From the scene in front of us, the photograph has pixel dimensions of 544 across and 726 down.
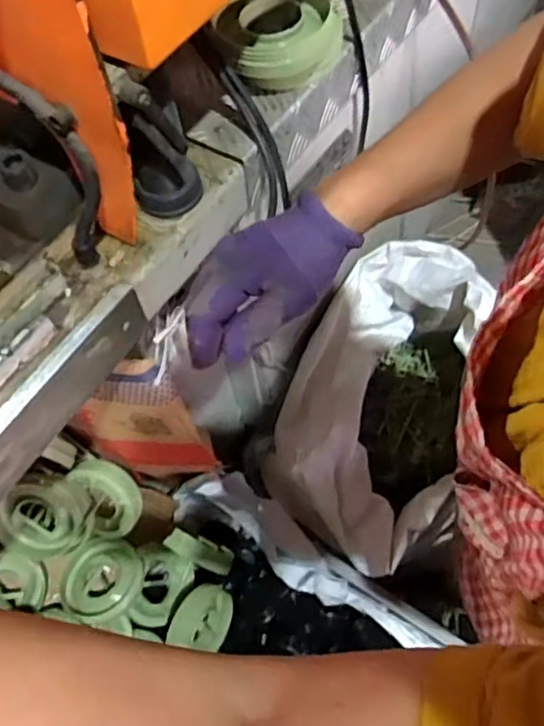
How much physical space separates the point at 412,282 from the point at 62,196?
28.02 inches

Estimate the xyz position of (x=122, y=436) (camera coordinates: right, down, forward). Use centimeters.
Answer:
(-22.2, 10.9, 91.8)

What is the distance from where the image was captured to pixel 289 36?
65.2 centimetres

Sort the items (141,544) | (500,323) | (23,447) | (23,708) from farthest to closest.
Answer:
(141,544) > (23,447) > (500,323) > (23,708)

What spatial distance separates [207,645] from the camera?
38.71 inches

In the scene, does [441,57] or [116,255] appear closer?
[116,255]

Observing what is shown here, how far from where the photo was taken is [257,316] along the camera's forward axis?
1.312 ft

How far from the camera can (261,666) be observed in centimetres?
22.5

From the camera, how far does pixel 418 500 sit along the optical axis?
1.01m

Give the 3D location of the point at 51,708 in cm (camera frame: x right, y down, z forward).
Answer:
(-6.5, 10.2, 18.4)

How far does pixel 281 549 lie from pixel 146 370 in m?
0.50

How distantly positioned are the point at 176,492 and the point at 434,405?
503mm

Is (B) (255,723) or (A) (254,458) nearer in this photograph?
(B) (255,723)

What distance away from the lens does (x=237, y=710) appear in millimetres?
207

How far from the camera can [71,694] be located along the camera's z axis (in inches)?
7.49

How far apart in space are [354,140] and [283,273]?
1.671ft

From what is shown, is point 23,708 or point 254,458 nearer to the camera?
point 23,708

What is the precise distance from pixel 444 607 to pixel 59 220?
958 mm

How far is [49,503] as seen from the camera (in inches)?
37.14

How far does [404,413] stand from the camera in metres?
1.13

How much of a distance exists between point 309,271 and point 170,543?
72.7 centimetres

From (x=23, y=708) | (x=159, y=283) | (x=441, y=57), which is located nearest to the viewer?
(x=23, y=708)

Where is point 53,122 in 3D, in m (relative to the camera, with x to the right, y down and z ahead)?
(-0.171, -0.188, 0.479)
